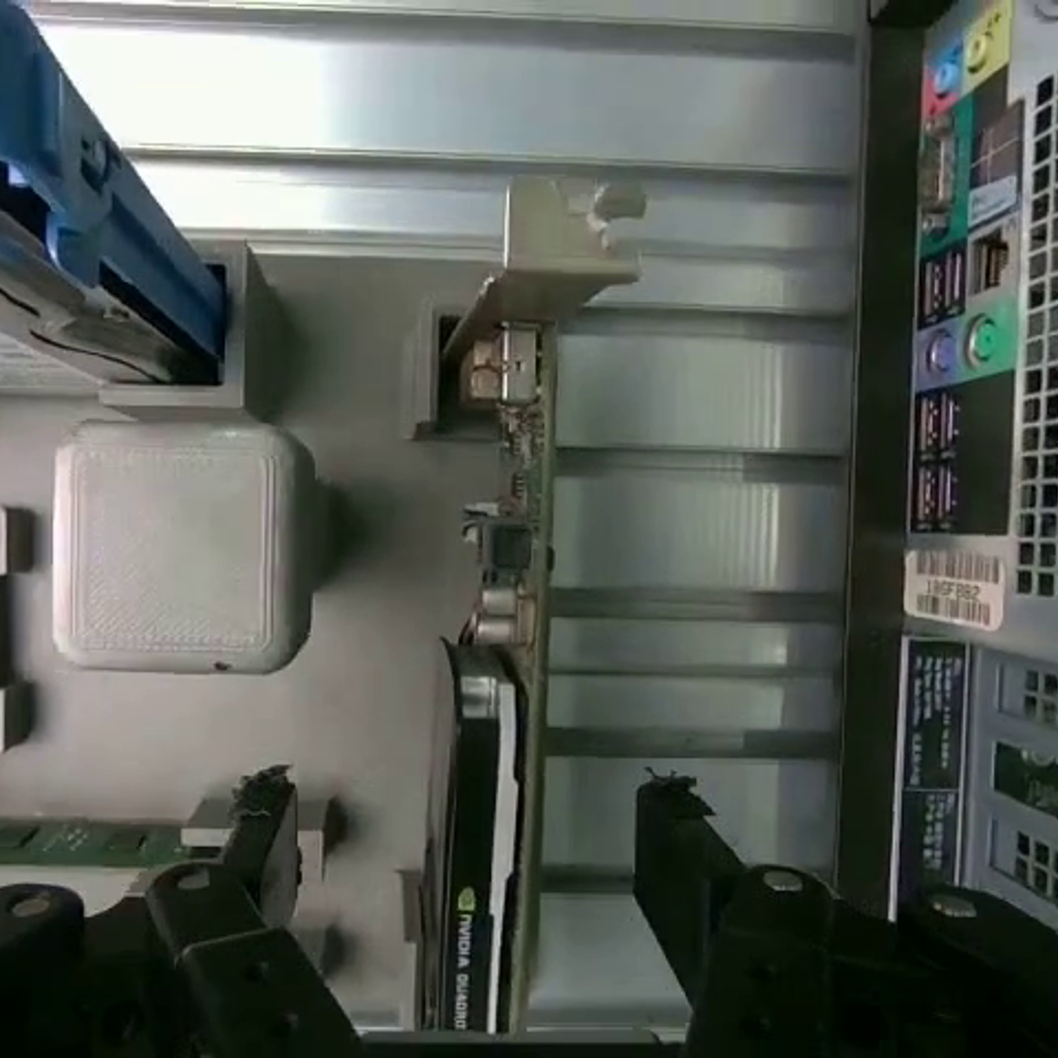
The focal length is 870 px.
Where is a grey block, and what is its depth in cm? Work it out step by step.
Position in the image: (181, 541)
Edges: (54, 547), (318, 547)
Apparent size = 318 - 54 = 264 px
Real size ≈ 3.0 cm
Distance = focal length * real size / apparent size = 870 * 3.0 / 264 = 9.9 cm
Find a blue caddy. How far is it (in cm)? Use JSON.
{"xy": [76, 166], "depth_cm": 10.5}
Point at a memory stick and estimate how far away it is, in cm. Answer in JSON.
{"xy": [5, 838], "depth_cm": 22.4}
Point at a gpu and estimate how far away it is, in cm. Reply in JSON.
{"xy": [492, 752], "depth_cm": 16.5}
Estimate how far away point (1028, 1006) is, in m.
0.08
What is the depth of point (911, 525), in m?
0.23
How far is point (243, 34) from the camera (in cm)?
23.9
